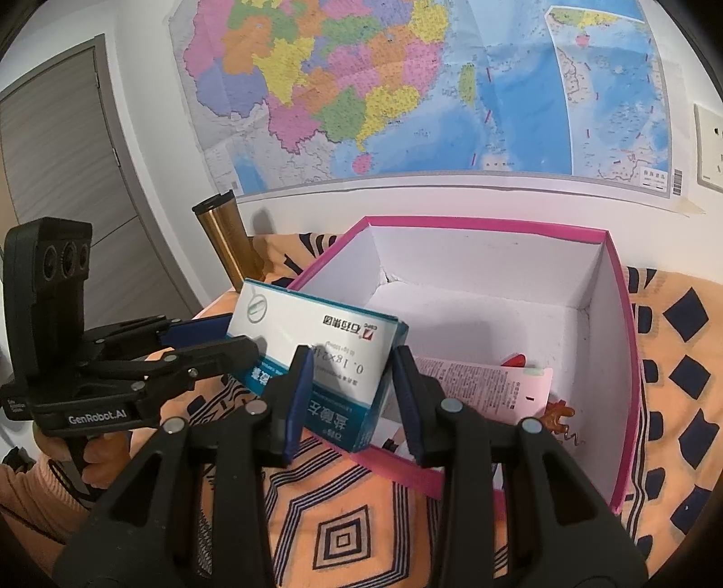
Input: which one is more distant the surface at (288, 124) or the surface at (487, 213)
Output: the surface at (288, 124)
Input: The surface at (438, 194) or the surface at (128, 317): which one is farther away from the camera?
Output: the surface at (128, 317)
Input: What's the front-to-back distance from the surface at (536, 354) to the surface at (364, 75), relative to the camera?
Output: about 5.1 cm
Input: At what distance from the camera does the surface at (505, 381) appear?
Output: about 18.2 cm
